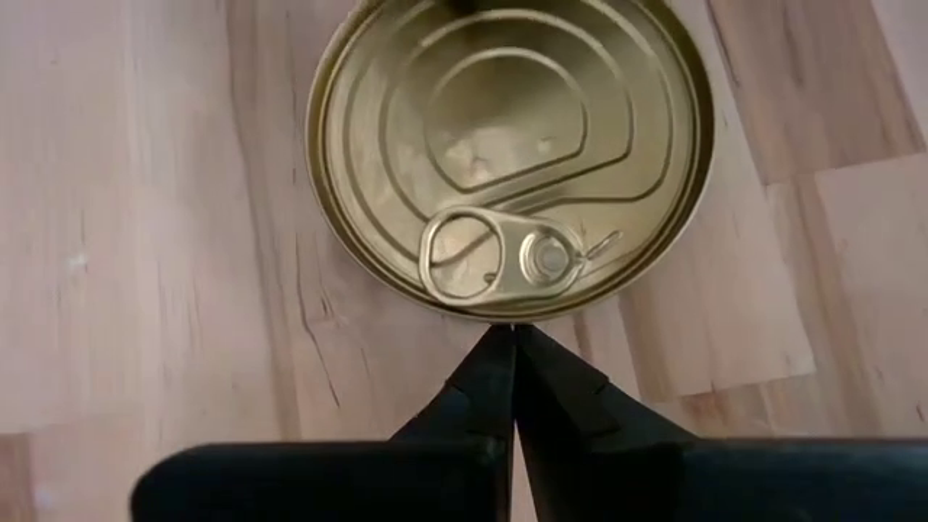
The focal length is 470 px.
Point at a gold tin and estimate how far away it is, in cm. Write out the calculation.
Pixel: (511, 122)
Edge pixels: (308, 160), (709, 160)
Span in pixels = 709 - 308 = 401 px
Actual span: about 8.6 cm
Distance = focal length * actual span / span in pixels = 470 * 8.6 / 401 = 10.1 cm
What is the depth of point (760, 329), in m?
0.118
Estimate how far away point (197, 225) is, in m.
0.135
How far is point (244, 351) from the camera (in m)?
0.128
